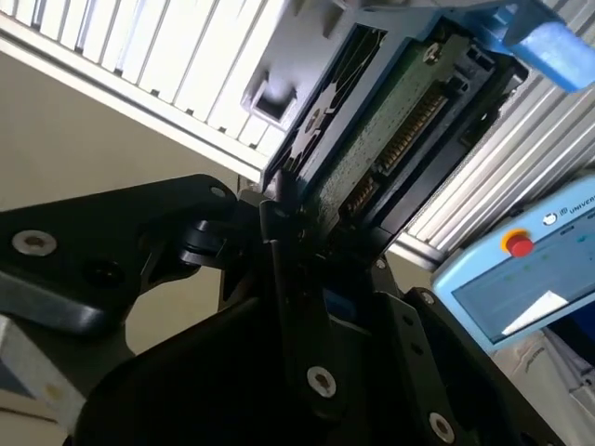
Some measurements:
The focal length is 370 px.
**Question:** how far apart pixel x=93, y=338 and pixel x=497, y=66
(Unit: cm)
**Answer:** ~10.8 cm

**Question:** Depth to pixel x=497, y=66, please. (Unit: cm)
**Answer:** ~9.1 cm

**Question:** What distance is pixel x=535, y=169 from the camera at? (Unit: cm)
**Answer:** ~45.8 cm

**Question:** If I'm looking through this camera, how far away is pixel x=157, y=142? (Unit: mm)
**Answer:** ~450 mm

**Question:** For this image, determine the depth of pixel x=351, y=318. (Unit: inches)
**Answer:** ~4.3 in

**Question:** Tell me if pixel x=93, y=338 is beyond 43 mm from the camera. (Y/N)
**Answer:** Y

